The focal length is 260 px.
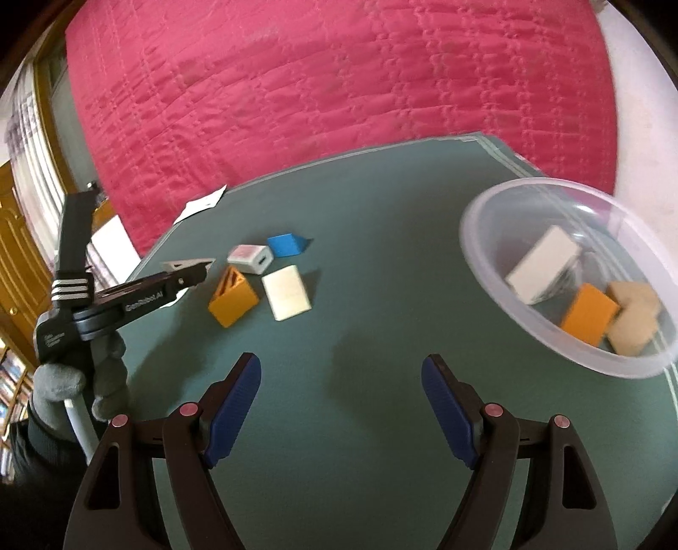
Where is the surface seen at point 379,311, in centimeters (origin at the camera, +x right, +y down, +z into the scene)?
(2.9, 1.8, 18.9)

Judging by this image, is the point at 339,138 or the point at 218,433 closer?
the point at 218,433

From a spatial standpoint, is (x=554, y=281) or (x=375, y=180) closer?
(x=554, y=281)

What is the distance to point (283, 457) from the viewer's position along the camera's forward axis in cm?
12.6

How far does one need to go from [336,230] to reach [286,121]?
39.9cm

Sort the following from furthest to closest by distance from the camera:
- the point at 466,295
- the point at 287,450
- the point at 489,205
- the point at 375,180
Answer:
the point at 375,180 → the point at 489,205 → the point at 466,295 → the point at 287,450

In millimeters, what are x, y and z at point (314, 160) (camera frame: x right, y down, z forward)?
(-57, -288, 549)

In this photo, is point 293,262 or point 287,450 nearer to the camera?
point 287,450

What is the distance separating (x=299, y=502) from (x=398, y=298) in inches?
6.04

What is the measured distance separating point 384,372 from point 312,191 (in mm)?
330

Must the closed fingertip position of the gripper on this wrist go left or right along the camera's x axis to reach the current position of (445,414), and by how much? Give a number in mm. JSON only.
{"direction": "right", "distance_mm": 36}

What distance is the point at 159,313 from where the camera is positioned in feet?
0.911

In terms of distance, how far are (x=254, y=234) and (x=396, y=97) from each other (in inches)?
16.54

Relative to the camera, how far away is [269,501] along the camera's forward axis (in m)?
0.106

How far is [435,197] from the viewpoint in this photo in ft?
0.941

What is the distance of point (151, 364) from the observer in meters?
0.212

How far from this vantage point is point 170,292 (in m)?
0.164

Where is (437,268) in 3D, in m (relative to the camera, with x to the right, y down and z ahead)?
(0.080, -0.015, 0.203)

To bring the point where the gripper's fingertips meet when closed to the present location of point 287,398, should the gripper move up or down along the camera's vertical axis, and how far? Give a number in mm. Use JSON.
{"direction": "down", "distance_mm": 36}

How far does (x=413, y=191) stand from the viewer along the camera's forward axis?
0.310 metres

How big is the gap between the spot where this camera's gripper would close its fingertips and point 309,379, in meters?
0.046

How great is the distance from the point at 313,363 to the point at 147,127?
0.819 metres

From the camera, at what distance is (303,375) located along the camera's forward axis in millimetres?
166

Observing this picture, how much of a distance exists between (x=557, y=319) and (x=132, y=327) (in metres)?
0.459

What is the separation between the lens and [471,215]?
18.5 centimetres

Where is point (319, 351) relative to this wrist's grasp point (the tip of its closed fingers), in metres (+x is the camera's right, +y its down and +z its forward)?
(-0.015, 0.009, 0.047)

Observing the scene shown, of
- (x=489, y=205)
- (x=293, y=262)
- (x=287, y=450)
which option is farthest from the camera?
(x=293, y=262)
